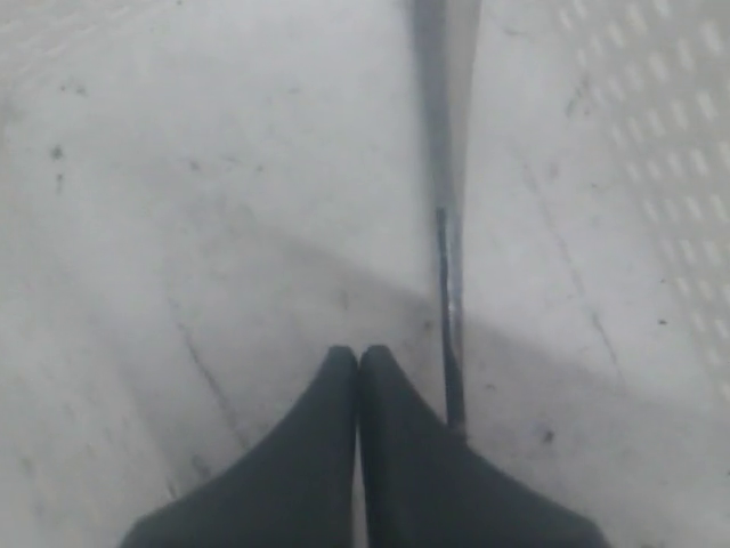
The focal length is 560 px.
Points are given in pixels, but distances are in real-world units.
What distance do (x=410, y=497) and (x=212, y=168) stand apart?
0.314 feet

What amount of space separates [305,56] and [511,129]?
0.054 m

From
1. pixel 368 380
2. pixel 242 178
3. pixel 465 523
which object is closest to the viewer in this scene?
pixel 465 523

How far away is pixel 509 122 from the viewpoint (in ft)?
0.461

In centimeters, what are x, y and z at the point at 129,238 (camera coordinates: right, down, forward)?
(-5.5, -0.3, 13.3)

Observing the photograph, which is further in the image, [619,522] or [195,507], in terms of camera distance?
[619,522]

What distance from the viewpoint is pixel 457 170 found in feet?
0.459

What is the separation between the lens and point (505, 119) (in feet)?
0.461

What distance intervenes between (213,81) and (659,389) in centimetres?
13.4

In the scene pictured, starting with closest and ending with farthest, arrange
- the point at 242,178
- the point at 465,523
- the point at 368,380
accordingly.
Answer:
the point at 465,523, the point at 368,380, the point at 242,178

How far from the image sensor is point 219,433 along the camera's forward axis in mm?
134

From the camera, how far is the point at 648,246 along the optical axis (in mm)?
145

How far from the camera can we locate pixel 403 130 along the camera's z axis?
139 mm

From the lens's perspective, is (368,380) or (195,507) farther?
(368,380)

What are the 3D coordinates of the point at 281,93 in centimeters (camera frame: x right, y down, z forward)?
(-2.0, -3.8, 13.6)

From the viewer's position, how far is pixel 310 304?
0.136m

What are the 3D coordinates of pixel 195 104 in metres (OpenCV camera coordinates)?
(-0.040, -0.034, 0.135)

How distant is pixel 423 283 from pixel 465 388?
0.028 metres

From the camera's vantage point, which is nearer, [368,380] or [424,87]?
[368,380]

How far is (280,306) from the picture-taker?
135 mm

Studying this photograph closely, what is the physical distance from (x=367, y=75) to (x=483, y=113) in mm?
30

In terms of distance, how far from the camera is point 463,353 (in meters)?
0.139
